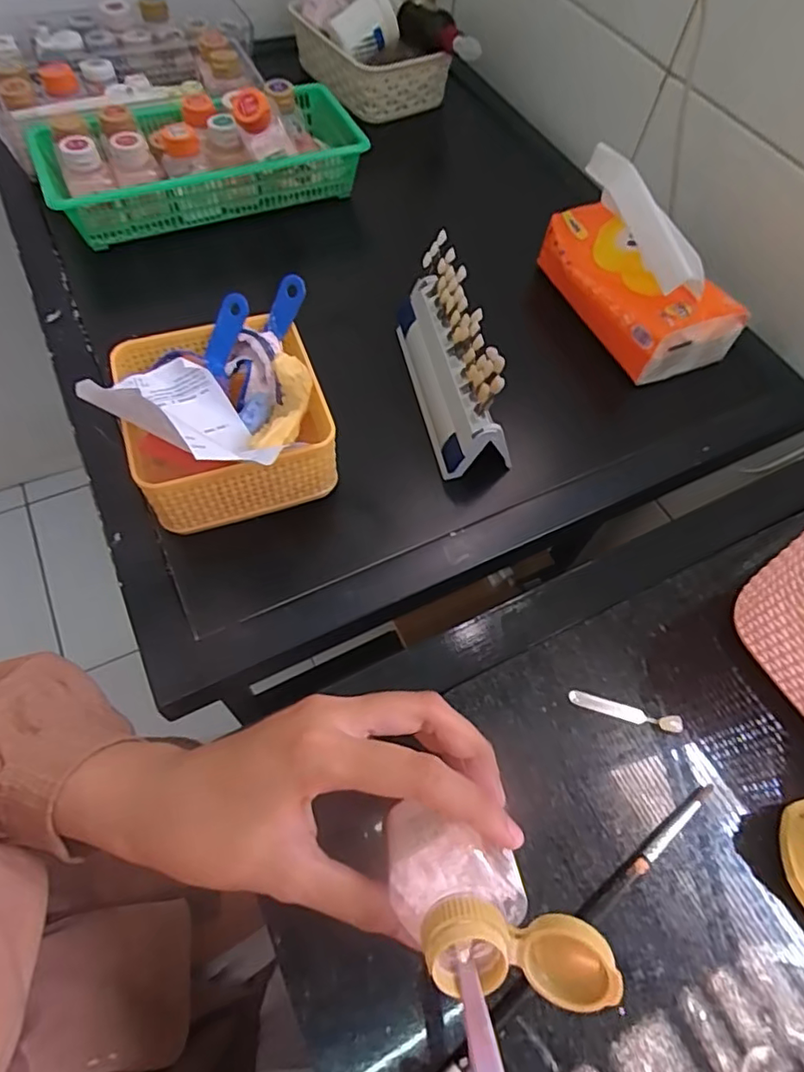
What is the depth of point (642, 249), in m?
0.475
